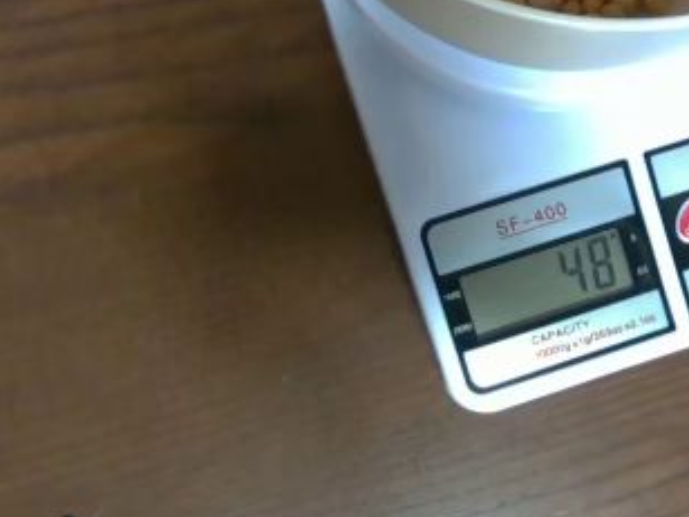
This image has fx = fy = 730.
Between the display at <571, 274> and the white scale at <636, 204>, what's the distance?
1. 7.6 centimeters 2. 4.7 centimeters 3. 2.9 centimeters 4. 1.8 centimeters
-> 3
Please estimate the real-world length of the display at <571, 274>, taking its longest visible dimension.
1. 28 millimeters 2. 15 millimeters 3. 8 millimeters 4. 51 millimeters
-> 4
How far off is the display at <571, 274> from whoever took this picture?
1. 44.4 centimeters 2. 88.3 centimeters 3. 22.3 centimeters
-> 3
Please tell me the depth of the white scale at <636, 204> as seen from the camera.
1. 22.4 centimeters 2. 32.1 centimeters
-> 1
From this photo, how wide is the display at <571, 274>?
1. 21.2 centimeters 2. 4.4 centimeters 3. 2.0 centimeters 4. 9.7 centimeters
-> 3
